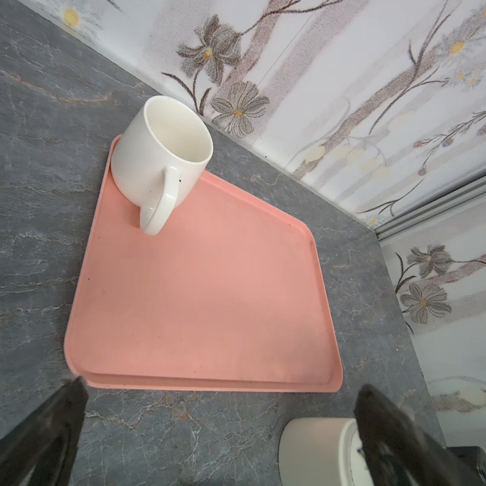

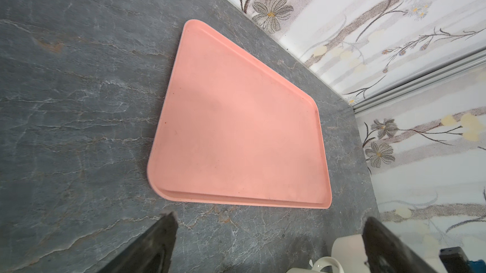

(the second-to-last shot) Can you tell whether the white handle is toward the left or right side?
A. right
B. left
B. left
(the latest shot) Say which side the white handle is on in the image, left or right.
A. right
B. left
A. right
